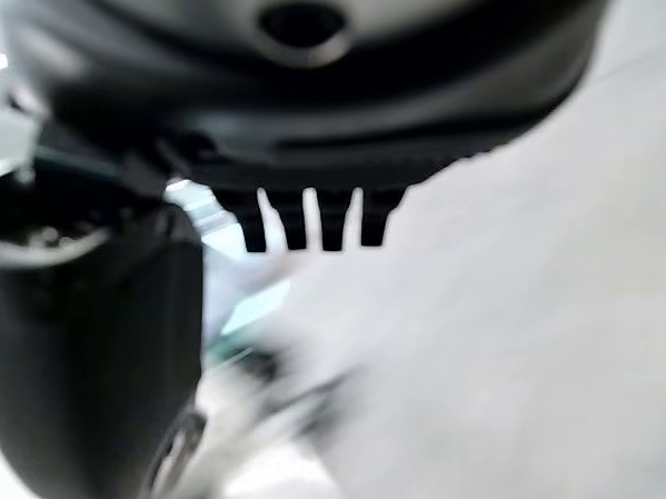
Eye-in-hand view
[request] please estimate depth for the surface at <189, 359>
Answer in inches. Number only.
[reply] 3.4
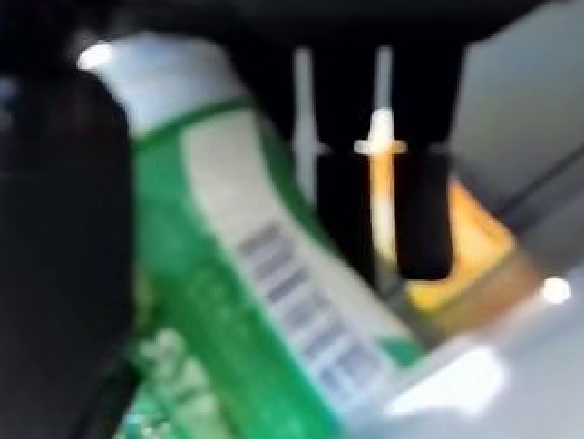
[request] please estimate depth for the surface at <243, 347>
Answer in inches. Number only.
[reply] 3.4
